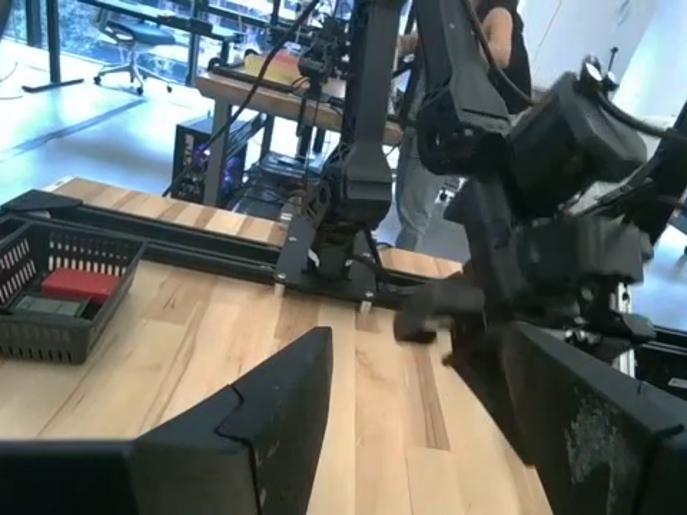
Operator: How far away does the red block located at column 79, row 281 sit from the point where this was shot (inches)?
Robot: Around 18.9 in.
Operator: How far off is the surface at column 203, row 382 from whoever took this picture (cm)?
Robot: Roughly 41.6 cm.
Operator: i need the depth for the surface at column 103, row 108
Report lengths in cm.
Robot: Maybe 388.6 cm.
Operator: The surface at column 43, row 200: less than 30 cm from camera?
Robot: no
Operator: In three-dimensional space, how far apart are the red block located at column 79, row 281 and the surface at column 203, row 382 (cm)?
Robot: Somewhere around 17.5 cm.
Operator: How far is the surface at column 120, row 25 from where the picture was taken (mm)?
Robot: It's 4230 mm away.
